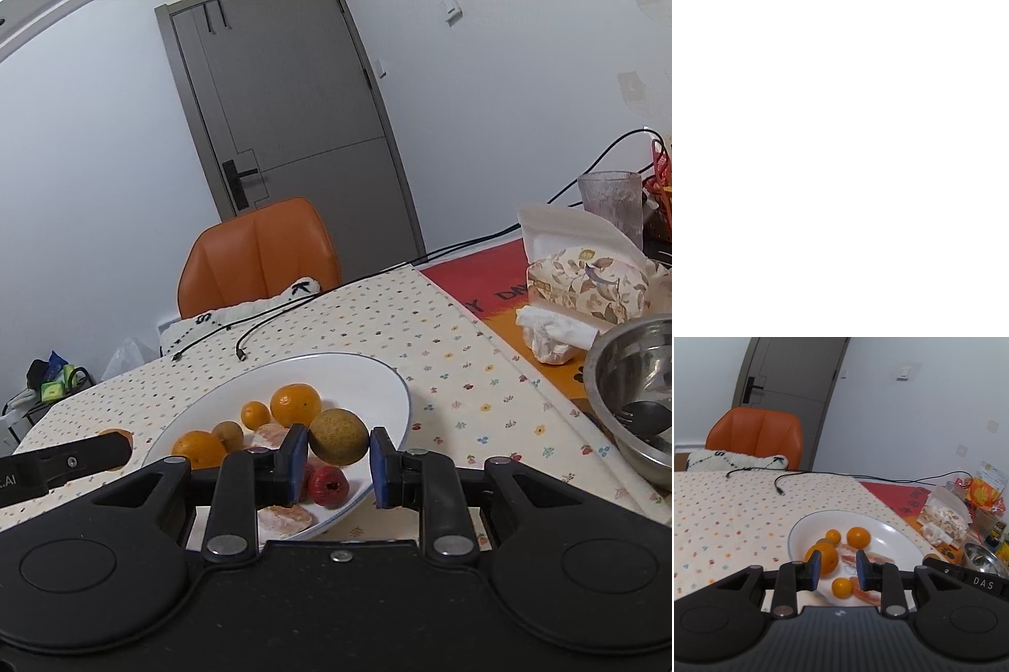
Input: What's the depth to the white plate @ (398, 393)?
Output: ~25.7 cm
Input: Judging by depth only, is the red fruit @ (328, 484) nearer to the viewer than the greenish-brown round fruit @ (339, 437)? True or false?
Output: false
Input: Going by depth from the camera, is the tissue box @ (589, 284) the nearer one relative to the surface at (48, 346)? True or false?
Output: true
